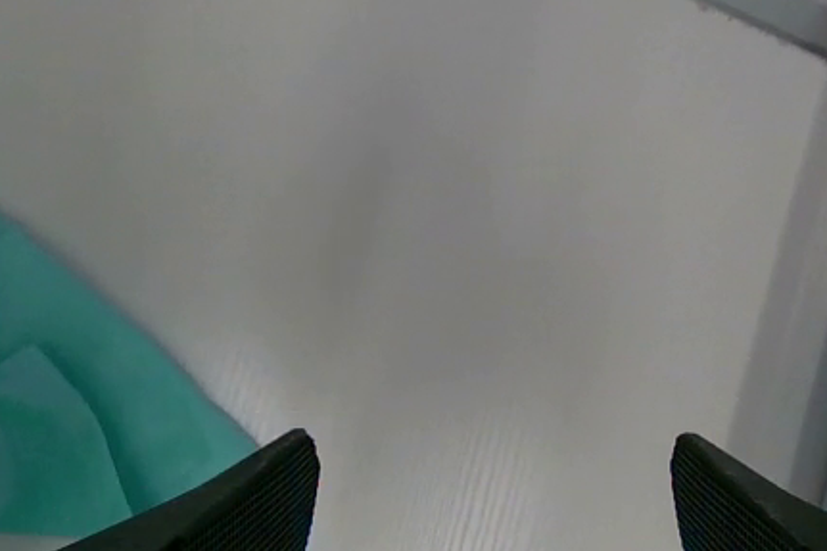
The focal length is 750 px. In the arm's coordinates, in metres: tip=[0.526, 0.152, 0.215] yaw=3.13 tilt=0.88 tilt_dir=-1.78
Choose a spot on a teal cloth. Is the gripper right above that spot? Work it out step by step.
Teal cloth: at (43, 419)
Where the gripper would land: (395, 384)
Error right in the picture ≈ -0.143 m
Error up in the picture ≈ -0.013 m
Picture right, in the arm's axes = (cos(yaw), sin(yaw)) = (cos(3.13), sin(3.13)) = (-1.000, 0.012)
Picture up, in the arm's axes = (-sin(yaw), cos(yaw)) = (-0.012, -1.000)
Move = error right × picture right + error up × picture up = -0.143 × (-1.000, 0.012) + (-0.013) × (-0.012, -1.000) = (0.143, 0.011) m
Goal = tip + move = (0.526, 0.152) + (0.143, 0.011) = (0.669, 0.163) m
Length of the move = √(0.143² + 0.011²) = 0.143 m
Lined up (within 0.02 m)? 0.143 ≥ 0.02, so no
